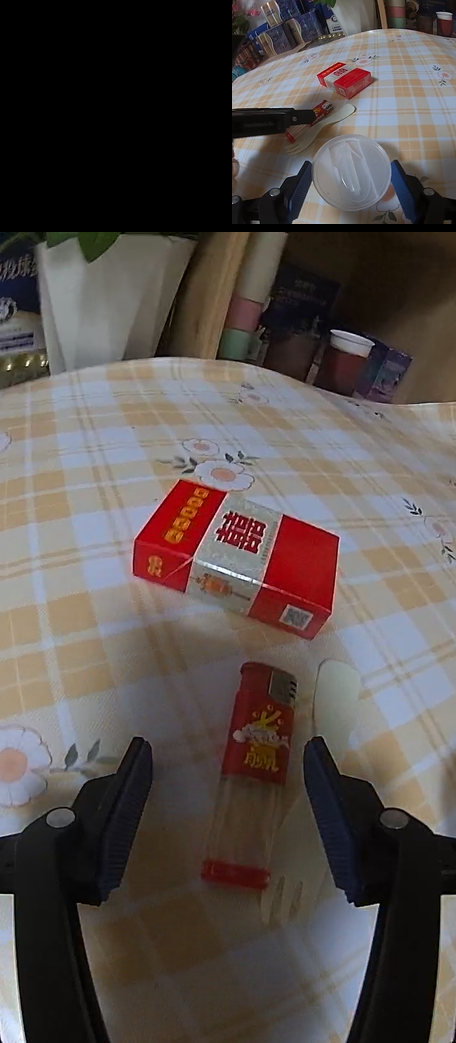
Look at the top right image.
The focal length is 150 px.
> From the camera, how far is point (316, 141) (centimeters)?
Its depth is about 18.9 centimeters.
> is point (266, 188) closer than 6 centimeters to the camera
No
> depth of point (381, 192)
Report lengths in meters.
It's roughly 0.097 meters from the lens.
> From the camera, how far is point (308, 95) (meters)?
0.269 meters, roughly.
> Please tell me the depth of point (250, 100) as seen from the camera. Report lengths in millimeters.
I'd estimate 348 millimeters.
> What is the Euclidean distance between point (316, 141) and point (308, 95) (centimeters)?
Approximately 11.0 centimeters.
